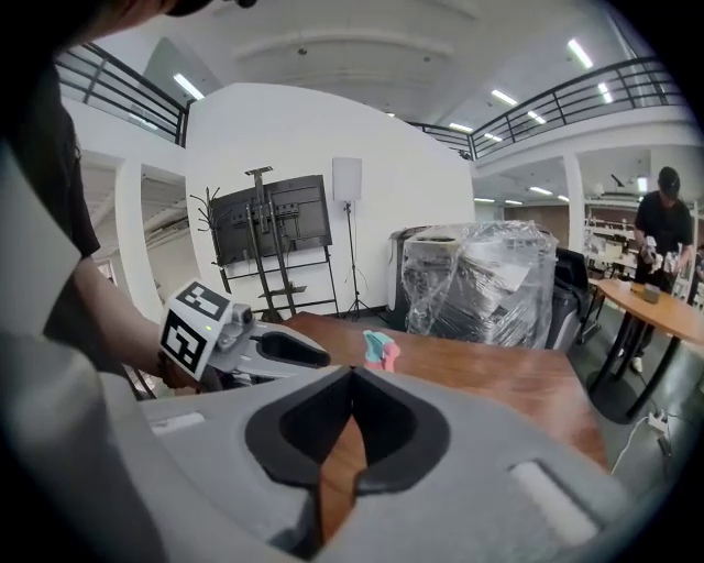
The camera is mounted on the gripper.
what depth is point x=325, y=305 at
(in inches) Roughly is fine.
73
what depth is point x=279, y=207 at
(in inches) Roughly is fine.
54
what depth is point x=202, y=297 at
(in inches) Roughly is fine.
6
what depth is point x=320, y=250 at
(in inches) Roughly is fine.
65
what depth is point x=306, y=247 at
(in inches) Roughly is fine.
61
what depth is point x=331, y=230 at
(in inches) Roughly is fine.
64
